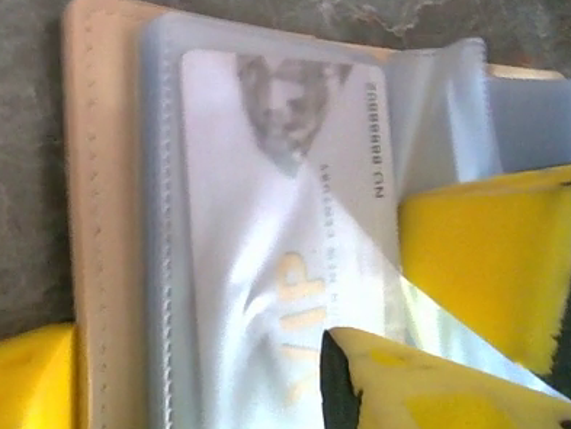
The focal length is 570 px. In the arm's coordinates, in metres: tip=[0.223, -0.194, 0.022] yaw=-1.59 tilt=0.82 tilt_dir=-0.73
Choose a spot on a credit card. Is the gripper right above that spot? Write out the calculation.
Credit card: pixel (266, 236)
Spot straight below the gripper: (200, 356)
Error right in the image ≈ 0.014 m
Error up in the image ≈ 0.020 m
Image right, in the arm's axes = (cos(yaw), sin(yaw)) = (cos(-1.59), sin(-1.59)) = (-0.019, -1.000)
Image up, in the arm's axes = (-sin(yaw), cos(yaw)) = (1.000, -0.019)
Move = error right × image right + error up × image up = 0.014 × (-0.019, -1.000) + 0.020 × (1.000, -0.019) = (0.020, -0.014) m
Target = tip + move = (0.223, -0.194) + (0.020, -0.014) = (0.243, -0.208) m
Length of the move = √(0.020² + (-0.014)²) = 0.024 m
Lined up (within 0.02 m)? 0.024 ≥ 0.02, so no
